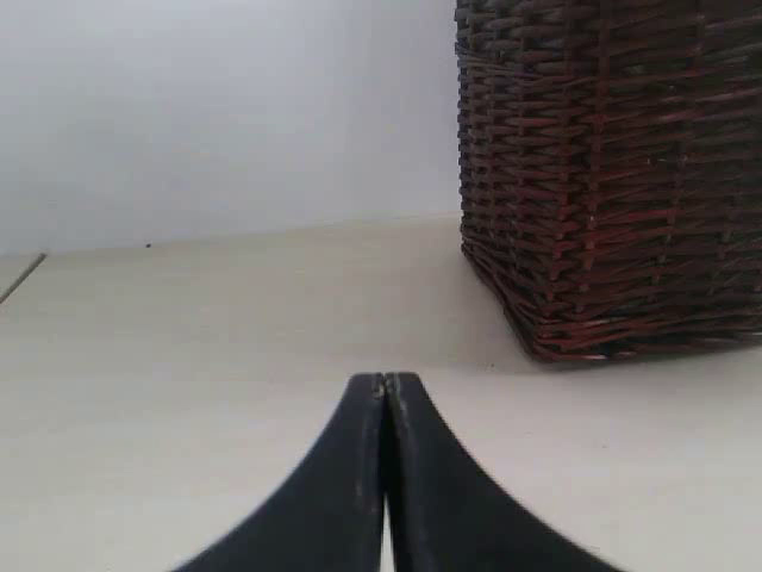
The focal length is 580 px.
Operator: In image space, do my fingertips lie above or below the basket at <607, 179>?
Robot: Below.
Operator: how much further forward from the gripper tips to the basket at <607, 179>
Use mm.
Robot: 254 millimeters.
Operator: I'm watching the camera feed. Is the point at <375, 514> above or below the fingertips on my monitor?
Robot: Below.
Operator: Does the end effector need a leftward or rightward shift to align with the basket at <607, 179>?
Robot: Right.
